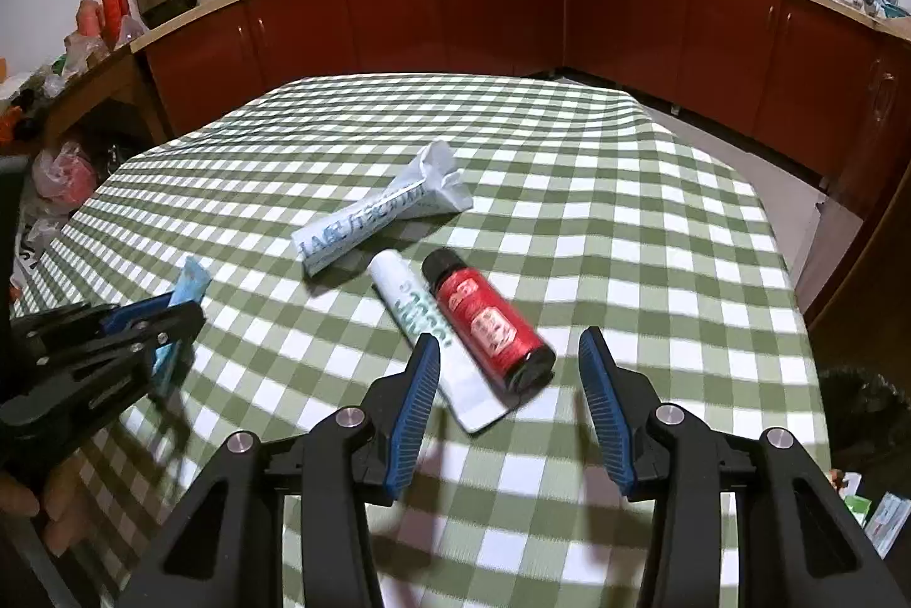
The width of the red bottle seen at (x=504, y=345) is 2.3 cm.
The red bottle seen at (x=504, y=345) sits 13.2 cm from the camera.
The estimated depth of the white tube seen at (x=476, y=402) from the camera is 13.7 cm.
